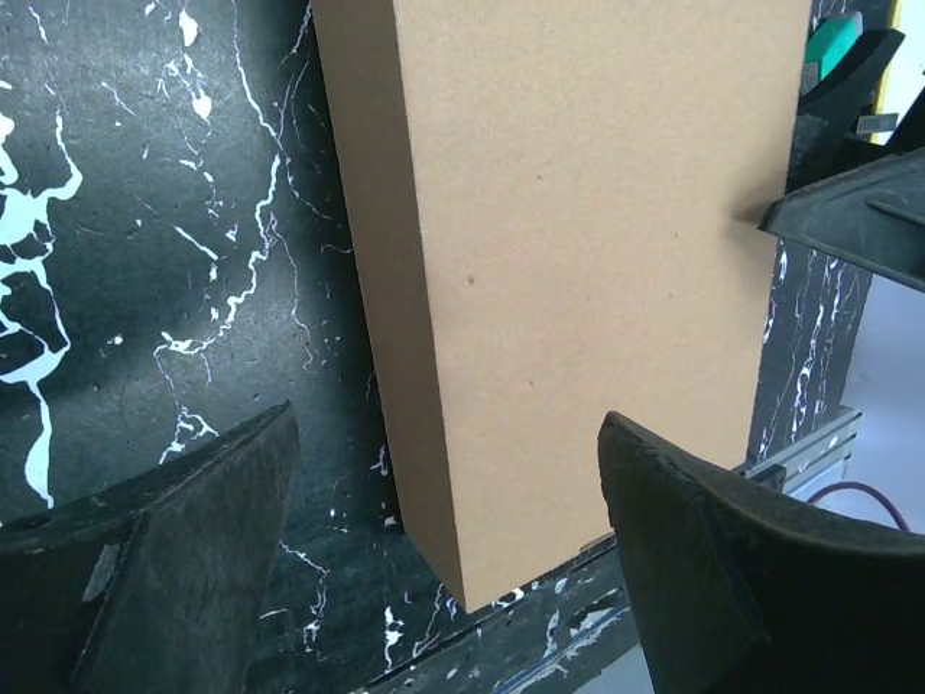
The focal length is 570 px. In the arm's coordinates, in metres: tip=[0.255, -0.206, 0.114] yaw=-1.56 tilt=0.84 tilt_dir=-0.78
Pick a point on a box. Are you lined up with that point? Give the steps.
Box: pixel (564, 169)
Where the gripper would land, going straight down: (293, 337)
Offset right in the image ≈ 0.069 m
Offset up in the image ≈ 0.063 m
Image right, in the arm's axes = (cos(yaw), sin(yaw)) = (cos(-1.56), sin(-1.56)) = (0.011, -1.000)
Image up, in the arm's axes = (-sin(yaw), cos(yaw)) = (1.000, 0.011)
Move = offset right * image right + offset up * image up = 0.069 * (0.011, -1.000) + 0.063 * (1.000, 0.011) = (0.064, -0.068) m
Goal = tip + move = (0.255, -0.206) + (0.064, -0.068) = (0.319, -0.274) m
Distance to move = sqrt(0.064^2 + (-0.068)^2) = 0.093 m
Lined up (within 0.02 m)? 0.093 >= 0.02, so no
